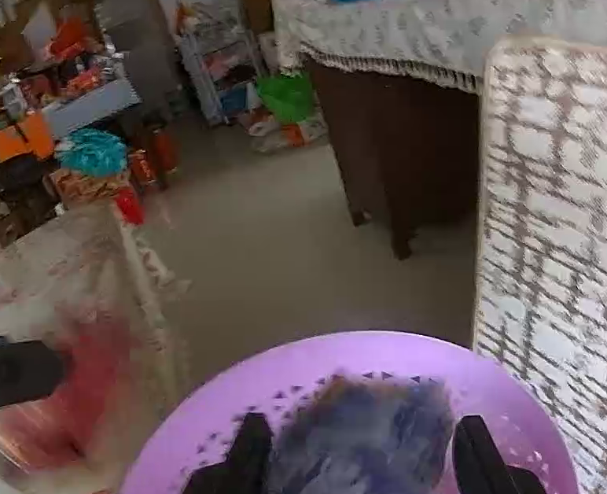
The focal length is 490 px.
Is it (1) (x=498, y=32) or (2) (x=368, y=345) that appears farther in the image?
(1) (x=498, y=32)

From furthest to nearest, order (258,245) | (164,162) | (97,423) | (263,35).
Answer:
(263,35), (164,162), (258,245), (97,423)

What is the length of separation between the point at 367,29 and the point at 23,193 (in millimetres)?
2380

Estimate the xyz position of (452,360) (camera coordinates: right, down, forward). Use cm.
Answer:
(7.8, 6.0, 24.1)

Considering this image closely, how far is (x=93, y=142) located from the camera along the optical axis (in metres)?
2.498

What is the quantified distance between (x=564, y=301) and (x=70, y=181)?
2730 millimetres

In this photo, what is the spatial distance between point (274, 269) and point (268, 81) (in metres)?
1.658

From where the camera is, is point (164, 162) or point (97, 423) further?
point (164, 162)

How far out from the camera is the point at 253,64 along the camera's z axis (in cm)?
390.7

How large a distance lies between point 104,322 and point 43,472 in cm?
16.1

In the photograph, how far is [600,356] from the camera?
35.4 cm

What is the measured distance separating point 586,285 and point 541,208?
7.8 cm

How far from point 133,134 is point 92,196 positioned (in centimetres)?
61.1

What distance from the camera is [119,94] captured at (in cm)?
282.8

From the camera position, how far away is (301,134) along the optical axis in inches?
121.45

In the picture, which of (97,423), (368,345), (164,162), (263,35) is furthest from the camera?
(263,35)

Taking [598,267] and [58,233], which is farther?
[58,233]

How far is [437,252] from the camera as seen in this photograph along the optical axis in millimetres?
1660

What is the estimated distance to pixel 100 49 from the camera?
3.089 meters

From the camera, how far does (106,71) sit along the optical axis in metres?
2.873

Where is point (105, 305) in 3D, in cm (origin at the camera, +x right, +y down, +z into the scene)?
(-19.0, 5.1, 43.2)

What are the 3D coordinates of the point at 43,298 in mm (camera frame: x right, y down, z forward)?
(-303, 51, 501)

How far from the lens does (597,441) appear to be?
37.5cm
